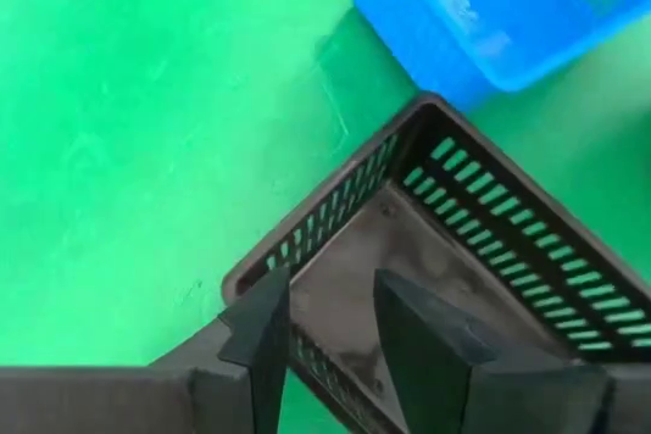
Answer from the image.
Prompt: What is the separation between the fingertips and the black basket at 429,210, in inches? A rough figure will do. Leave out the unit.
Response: 4

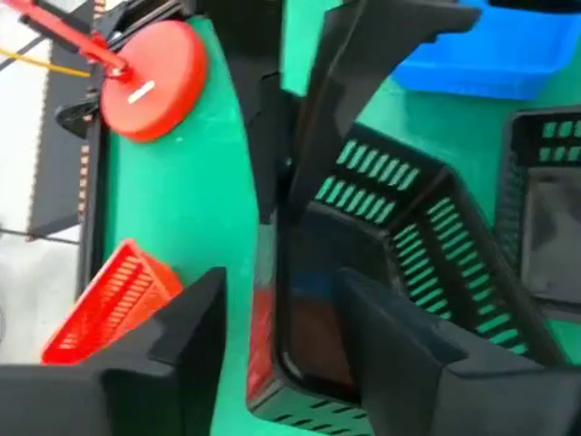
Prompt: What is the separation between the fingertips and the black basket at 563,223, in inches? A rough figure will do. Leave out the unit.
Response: 9

